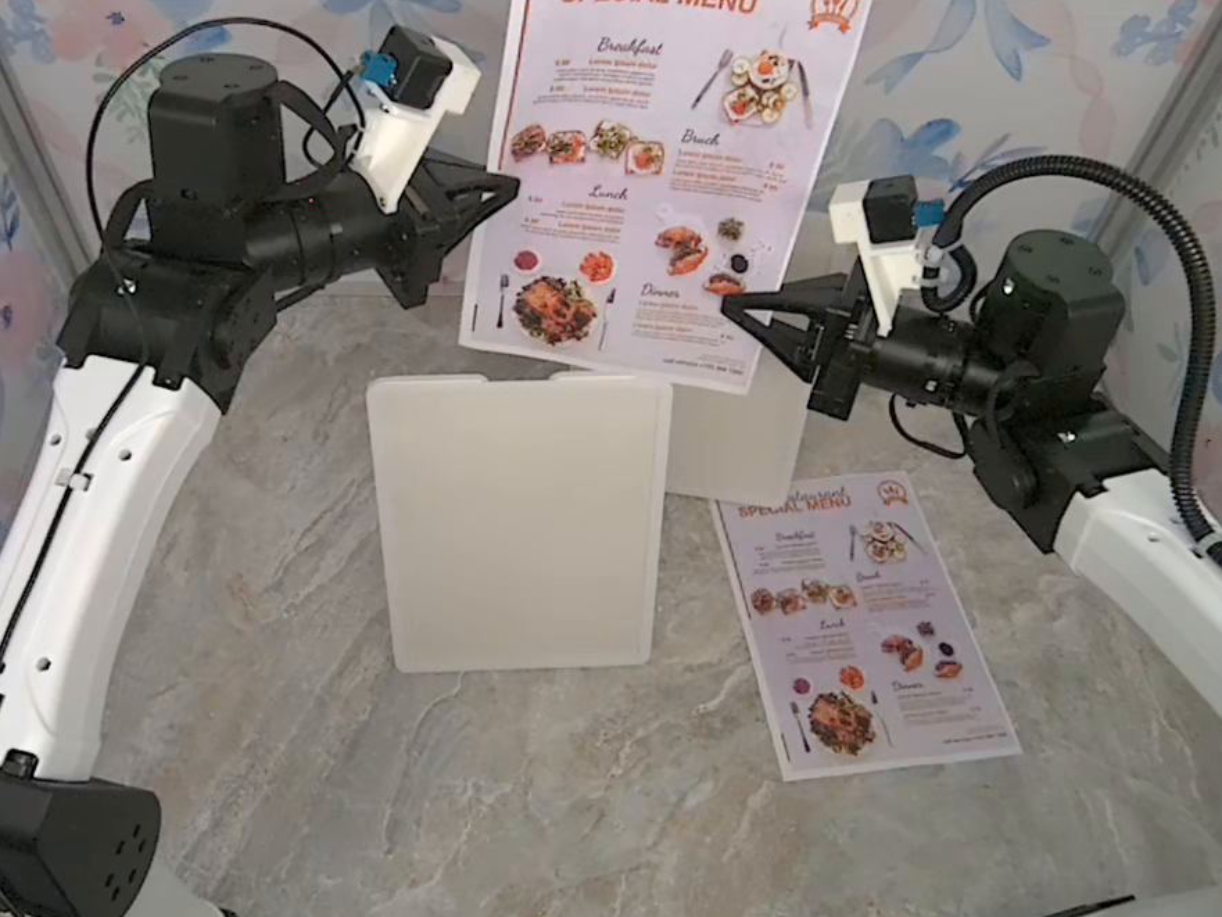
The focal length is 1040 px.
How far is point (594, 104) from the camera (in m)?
0.620
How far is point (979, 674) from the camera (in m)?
0.935
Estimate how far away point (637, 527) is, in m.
0.847
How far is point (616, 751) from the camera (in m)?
0.891
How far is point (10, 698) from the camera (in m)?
0.421
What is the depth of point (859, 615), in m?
0.974
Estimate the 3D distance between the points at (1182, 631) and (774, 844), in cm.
43.3
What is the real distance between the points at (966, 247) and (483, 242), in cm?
30.0
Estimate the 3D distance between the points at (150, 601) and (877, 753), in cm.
67.1
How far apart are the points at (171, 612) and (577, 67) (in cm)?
65.3
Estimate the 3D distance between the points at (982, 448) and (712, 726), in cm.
40.5
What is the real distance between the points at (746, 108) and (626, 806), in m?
0.567
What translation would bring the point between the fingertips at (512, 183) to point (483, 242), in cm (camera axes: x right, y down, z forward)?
-2.0, 3.3, 2.9
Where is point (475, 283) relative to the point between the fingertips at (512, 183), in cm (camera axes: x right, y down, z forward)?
-2.6, 5.8, 5.1
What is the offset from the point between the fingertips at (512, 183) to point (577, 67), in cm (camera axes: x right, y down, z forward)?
3.8, -5.7, -5.3
